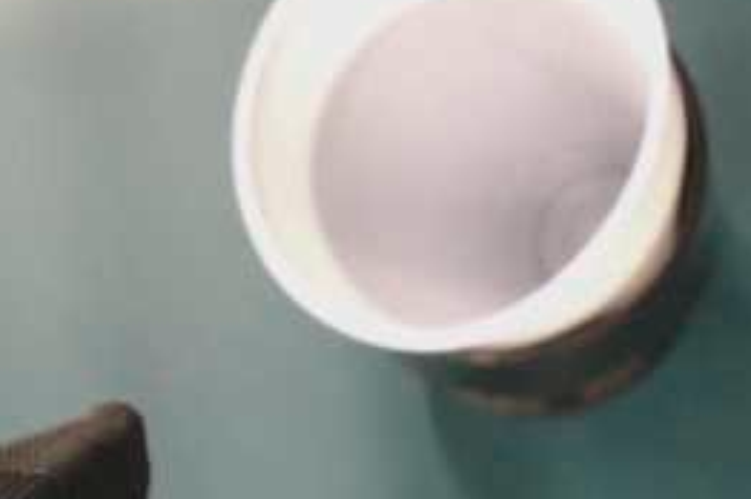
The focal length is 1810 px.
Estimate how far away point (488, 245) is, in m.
0.354
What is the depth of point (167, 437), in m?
0.377
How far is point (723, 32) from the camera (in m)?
0.381
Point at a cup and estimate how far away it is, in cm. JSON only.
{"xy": [471, 139], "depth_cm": 34.7}
